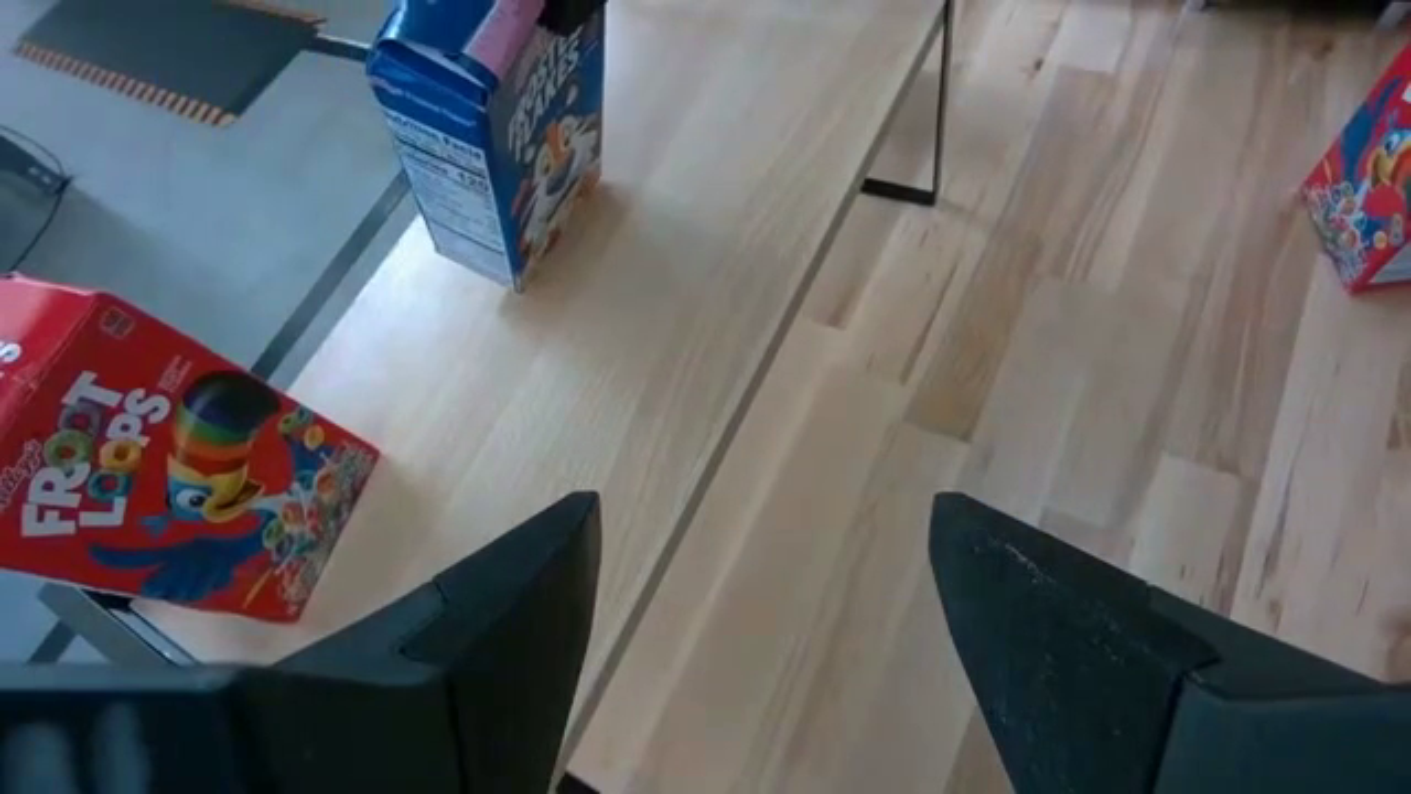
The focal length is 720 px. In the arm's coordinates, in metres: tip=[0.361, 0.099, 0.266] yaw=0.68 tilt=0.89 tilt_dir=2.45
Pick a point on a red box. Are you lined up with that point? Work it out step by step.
Red box: at (184, 484)
Where the gripper would land if it went straight down: (872, 717)
Error right in the image ≈ -0.189 m
Error up in the image ≈ 0.049 m
Image right, in the arm's axes = (cos(yaw), sin(yaw)) = (cos(0.68), sin(0.68)) = (0.778, 0.629)
Image up, in the arm's axes = (-sin(yaw), cos(yaw)) = (-0.629, 0.778)
Move = error right * image right + error up * image up = -0.189 * (0.778, 0.629) + 0.049 * (-0.629, 0.778) = (-0.178, -0.081) m
New position = tip + move = (0.361, 0.099) + (-0.178, -0.081) = (0.183, 0.018) m
Length of the move = sqrt((-0.178)^2 + (-0.081)^2) = 0.196 m
Lined up (within 0.02 m)? 0.196 >= 0.02, so no
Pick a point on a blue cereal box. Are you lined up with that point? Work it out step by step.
Blue cereal box: at (481, 65)
Where the gripper would land if it went straight down: (872, 717)
Error right in the image ≈ -0.081 m
Error up in the image ≈ 0.150 m
Image right, in the arm's axes = (cos(yaw), sin(yaw)) = (cos(0.68), sin(0.68)) = (0.778, 0.629)
Image up, in the arm's axes = (-sin(yaw), cos(yaw)) = (-0.629, 0.778)
Move = error right * image right + error up * image up = -0.081 * (0.778, 0.629) + 0.150 * (-0.629, 0.778) = (-0.157, 0.066) m
New position = tip + move = (0.361, 0.099) + (-0.157, 0.066) = (0.204, 0.165) m
Length of the move = sqrt((-0.157)^2 + 0.066^2) = 0.170 m
Lined up (within 0.02 m)? 0.170 >= 0.02, so no
